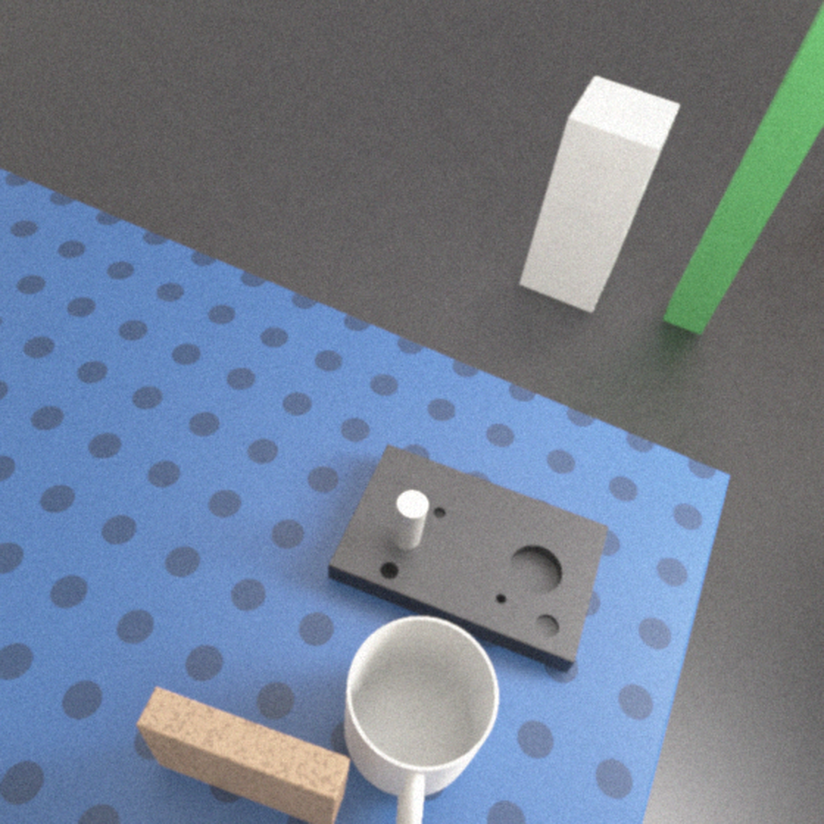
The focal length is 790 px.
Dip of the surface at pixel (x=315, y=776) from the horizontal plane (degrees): 0 degrees
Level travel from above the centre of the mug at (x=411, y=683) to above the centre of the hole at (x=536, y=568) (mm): 135 mm
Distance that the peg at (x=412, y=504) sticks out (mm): 46 mm
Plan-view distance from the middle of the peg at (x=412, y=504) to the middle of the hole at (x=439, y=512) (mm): 32 mm
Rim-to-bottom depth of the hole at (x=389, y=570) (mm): 17 mm
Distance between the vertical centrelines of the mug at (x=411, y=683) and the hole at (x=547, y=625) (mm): 110 mm
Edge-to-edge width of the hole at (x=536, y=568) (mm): 38 mm
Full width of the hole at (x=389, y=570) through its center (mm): 13 mm
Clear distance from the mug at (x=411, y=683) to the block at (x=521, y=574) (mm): 30 mm
